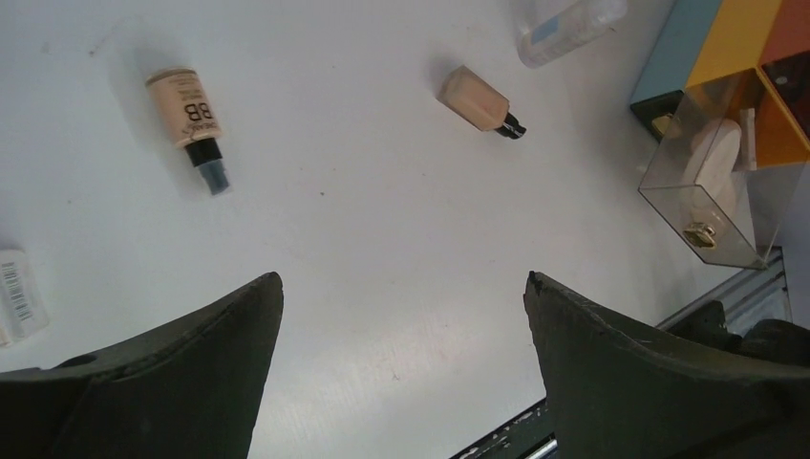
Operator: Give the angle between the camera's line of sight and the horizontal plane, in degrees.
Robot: 65
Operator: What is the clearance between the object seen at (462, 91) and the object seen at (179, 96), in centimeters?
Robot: 20.8
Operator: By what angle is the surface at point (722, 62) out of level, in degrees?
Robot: 90
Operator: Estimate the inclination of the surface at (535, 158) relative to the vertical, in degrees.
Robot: 90
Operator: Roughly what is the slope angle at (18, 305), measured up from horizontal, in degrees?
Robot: 90
